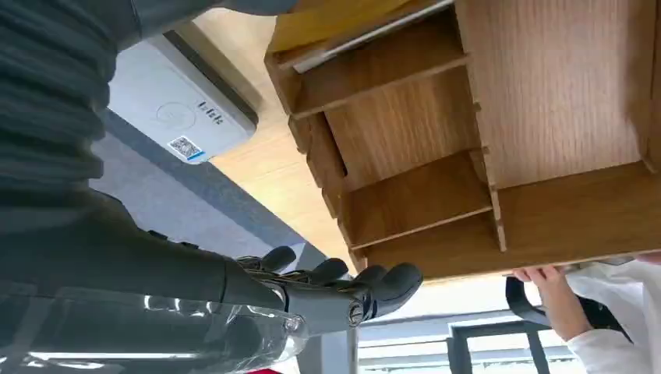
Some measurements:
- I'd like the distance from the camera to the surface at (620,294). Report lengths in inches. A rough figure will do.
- approx. 31 in
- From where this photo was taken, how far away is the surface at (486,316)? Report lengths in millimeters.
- approx. 3125 mm
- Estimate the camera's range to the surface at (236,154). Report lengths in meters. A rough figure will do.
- approx. 0.35 m
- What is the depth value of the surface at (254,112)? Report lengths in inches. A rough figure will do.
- approx. 11 in
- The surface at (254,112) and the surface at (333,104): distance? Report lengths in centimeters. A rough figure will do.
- approx. 12 cm
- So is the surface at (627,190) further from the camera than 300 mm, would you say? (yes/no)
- no
